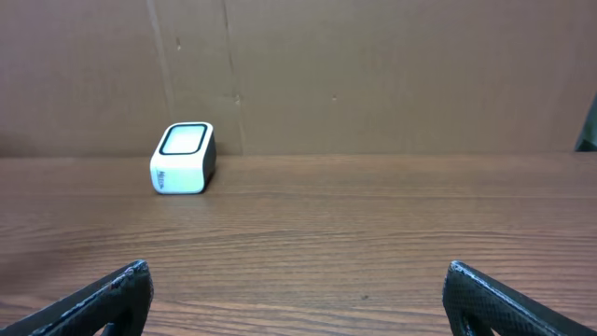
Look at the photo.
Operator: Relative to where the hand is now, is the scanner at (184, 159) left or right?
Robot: left
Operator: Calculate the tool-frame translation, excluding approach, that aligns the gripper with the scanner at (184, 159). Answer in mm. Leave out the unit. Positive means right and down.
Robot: (-187, 124)
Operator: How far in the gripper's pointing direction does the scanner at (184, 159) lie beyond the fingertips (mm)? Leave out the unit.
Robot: 385
